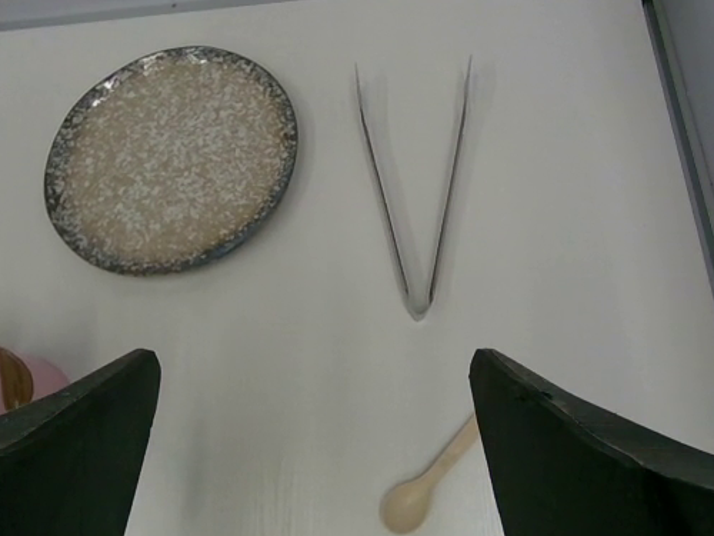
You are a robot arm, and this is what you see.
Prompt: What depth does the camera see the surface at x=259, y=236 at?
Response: ~55.0 cm.

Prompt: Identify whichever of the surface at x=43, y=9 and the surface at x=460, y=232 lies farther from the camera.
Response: The surface at x=43, y=9.

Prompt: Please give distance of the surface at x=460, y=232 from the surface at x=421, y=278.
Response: ~5.9 cm.

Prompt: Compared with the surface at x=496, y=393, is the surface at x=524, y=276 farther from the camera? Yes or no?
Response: Yes.

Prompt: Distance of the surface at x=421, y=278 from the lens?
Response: ~52.1 cm.

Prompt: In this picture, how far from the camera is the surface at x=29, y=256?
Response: ~56.5 cm.

